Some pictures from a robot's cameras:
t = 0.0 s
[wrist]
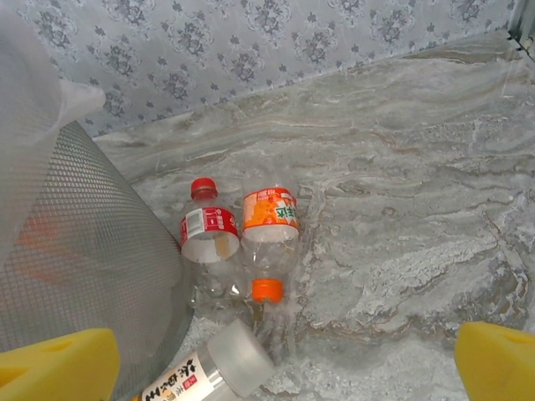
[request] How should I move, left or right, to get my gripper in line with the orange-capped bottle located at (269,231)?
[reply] left
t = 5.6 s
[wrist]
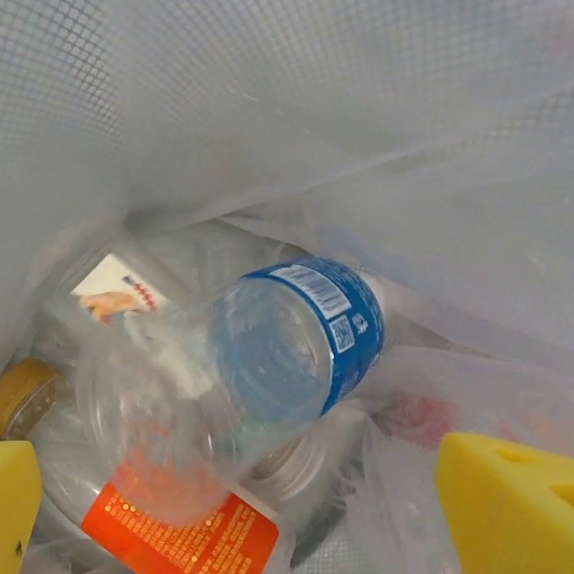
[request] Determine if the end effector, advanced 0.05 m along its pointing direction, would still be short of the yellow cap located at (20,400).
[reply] yes
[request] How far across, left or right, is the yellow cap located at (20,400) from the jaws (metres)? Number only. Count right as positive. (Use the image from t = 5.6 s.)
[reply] -0.099
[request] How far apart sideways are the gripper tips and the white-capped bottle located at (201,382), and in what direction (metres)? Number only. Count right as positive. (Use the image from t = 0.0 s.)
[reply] -0.066
